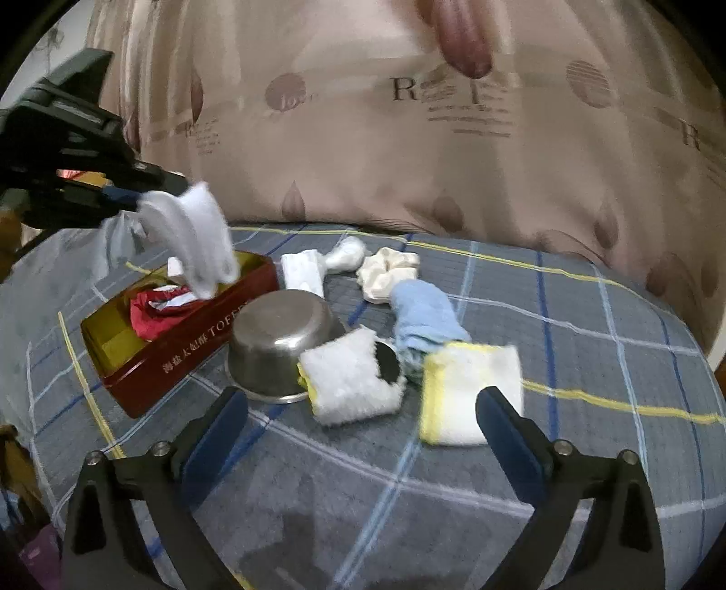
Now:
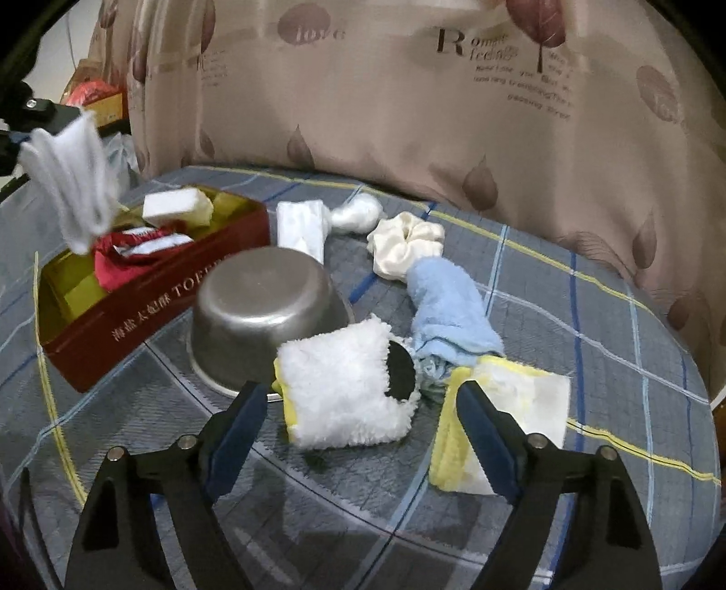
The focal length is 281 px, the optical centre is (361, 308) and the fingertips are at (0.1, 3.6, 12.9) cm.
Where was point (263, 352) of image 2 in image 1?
[288, 362]
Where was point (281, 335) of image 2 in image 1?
[300, 349]
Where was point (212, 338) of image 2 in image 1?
[248, 360]
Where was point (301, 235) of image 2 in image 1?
[304, 279]
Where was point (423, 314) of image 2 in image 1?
[400, 321]
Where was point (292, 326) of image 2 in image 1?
[307, 342]
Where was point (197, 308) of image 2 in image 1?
[233, 340]
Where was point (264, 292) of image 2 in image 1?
[283, 322]
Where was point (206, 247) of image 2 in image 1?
[229, 296]
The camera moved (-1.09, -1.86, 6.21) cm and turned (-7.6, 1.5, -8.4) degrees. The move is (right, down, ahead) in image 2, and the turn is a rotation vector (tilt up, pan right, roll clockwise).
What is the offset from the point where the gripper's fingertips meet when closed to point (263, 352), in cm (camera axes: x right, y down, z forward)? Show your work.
Same point in image 1: (288, 362)
Lens distortion: small
With the camera's turn undone = (288, 362) rotated by (7.6, -1.5, 8.4) degrees = (277, 313)
Shift in y = 313 - 352 = -39 px
Pixels from centre = 313 - 308 = 5 px
Depth = (focal length * move down - pixels from centre * move ahead) / shift = (281 * (-1.86) - 5 * 6.21) / (-39) = (-522.66 - 31.05) / (-39) = -553.71 / (-39) = 14.2 cm
Right of the camera ≈ -5.2 cm
Down from the camera ≈ 2.3 cm
From the fingertips = (right, down, depth) - fingertips = (-5.2, 2.3, 14.2) - (0.1, 3.6, 12.9) = (-5.3, -1.3, 1.3) cm
If I closed now, would that point be between the fingertips? no
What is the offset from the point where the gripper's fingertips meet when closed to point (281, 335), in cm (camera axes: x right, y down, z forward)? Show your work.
Same point in image 1: (300, 349)
Lens distortion: small
With the camera's turn undone = (300, 349) rotated by (7.6, -1.5, 8.4) degrees = (290, 302)
Shift in y = 302 - 335 = -33 px
Pixels from centre = 302 - 308 = -6 px
Depth = (focal length * move down - pixels from centre * move ahead) / shift = (281 * (-1.86) - (-6) * 6.21) / (-33) = (-522.66 - (-37.26)) / (-33) = -485.4 / (-33) = 14.7 cm
Right of the camera = (x - centre x) * depth / focal length = (281 - 361) * 14.7 / 281 = -4.2 cm
Down from the camera = (y - centre y) * depth / focal length = (335 - 308) * 14.7 / 281 = 1.4 cm
From the fingertips = (right, down, depth) - fingertips = (-4.2, 1.4, 14.7) - (0.1, 3.6, 12.9) = (-4.3, -2.2, 1.8) cm
If I closed now, would that point be between the fingertips? no
